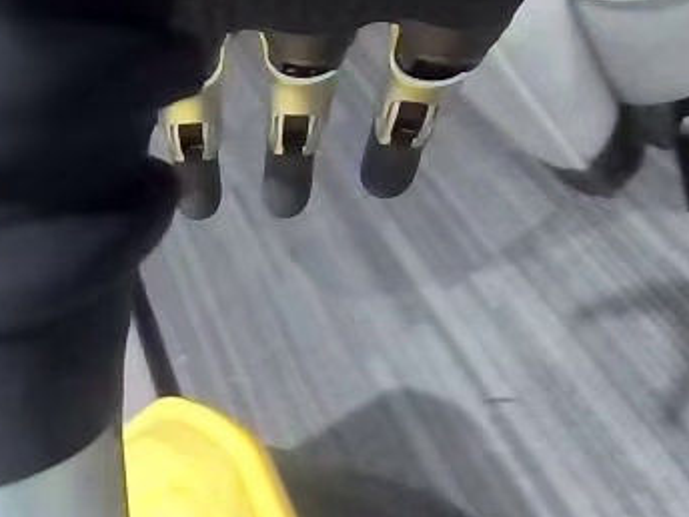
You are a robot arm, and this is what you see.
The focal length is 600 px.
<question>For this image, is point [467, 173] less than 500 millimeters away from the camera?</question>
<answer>No.</answer>
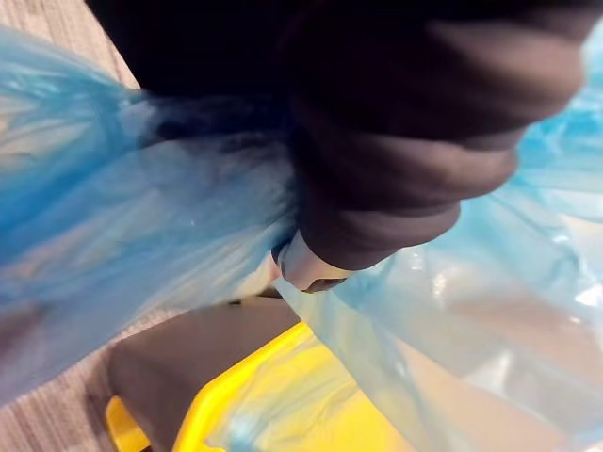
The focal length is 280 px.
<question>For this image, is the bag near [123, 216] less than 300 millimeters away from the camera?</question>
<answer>Yes.</answer>
